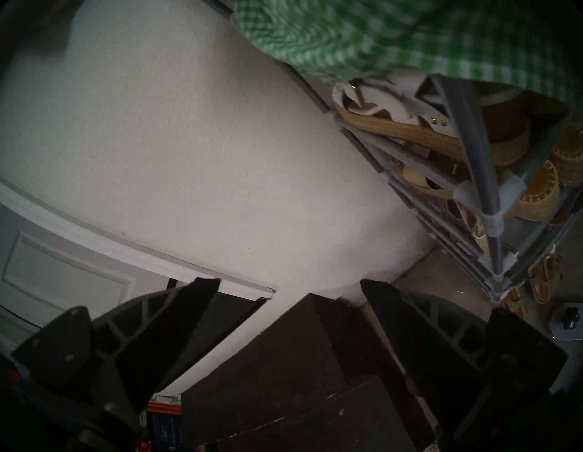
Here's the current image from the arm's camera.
[request] What depth would a depth sensor at the camera report for pixel (150, 316)?
(1) 22.5 cm (2) 7.2 cm (3) 12.7 cm (4) 4.1 cm
[reply] (2)
[request] Is the distance from the camera to pixel (118, 92) smaller than the distance from the camera to pixel (236, 239)?
(1) Yes (2) No
[reply] (1)
[request] How far is pixel (110, 129) from me, looking through this camera?
(1) 28.1 cm (2) 51.5 cm (3) 94.3 cm
[reply] (1)
